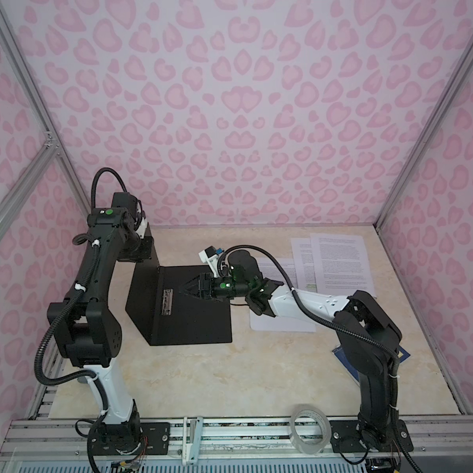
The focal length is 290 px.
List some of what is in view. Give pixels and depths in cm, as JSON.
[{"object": "aluminium base rail frame", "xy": [469, 445], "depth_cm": 74.2}, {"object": "middle printed paper sheet", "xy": [306, 274], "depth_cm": 107.9}, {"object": "clear tape roll", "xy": [306, 448], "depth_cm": 71.6}]
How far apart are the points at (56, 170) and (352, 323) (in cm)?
99.0
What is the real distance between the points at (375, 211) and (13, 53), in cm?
130.3
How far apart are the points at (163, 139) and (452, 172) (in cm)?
90.1
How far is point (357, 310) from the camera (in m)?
0.566
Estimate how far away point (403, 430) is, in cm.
75.4
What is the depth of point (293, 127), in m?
0.949
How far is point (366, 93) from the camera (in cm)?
87.7
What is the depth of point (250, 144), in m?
0.990
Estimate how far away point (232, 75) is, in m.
0.840
